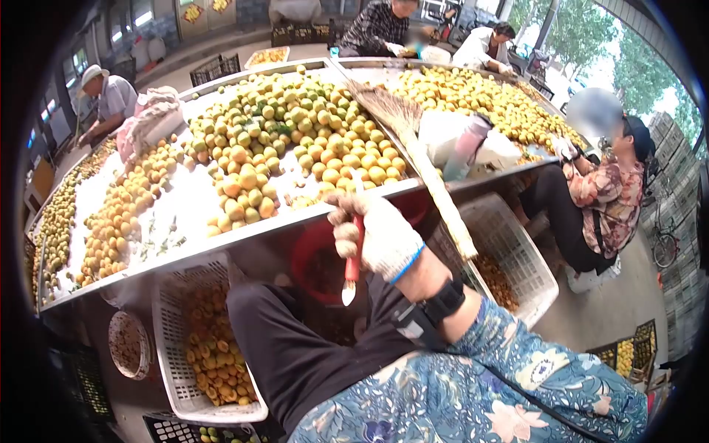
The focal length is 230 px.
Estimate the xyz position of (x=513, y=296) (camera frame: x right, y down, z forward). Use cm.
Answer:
(68.1, 37.3, 88.4)

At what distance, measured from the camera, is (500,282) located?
90.5cm

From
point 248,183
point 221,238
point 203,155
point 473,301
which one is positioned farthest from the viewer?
point 203,155

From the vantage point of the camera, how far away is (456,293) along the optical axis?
0.252 metres

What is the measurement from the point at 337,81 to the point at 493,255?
3.550ft

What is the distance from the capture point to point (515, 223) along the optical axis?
81.2 cm

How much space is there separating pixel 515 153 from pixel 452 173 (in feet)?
0.744

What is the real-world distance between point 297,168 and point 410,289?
497 millimetres

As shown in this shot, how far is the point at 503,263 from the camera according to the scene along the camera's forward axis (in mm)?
914

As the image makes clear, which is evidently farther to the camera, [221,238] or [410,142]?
[410,142]

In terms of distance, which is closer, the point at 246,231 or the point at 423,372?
the point at 423,372

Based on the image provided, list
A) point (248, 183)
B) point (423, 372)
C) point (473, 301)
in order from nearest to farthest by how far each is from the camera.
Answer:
point (423, 372) → point (473, 301) → point (248, 183)

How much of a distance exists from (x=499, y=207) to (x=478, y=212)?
98 millimetres

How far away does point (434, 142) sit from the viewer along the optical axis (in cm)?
67.8

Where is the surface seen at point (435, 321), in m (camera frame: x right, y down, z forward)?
(0.080, 0.127, 0.252)

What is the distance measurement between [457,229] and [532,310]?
0.584 m

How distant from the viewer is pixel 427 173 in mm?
580

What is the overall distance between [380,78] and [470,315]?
1.154 metres

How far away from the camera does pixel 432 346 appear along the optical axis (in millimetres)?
257

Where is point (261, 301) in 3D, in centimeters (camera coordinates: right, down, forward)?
(-20.2, 15.7, 37.4)

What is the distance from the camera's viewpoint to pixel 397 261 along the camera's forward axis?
261 millimetres

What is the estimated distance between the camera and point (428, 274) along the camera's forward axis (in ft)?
0.855

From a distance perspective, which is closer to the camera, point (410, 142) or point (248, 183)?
point (248, 183)
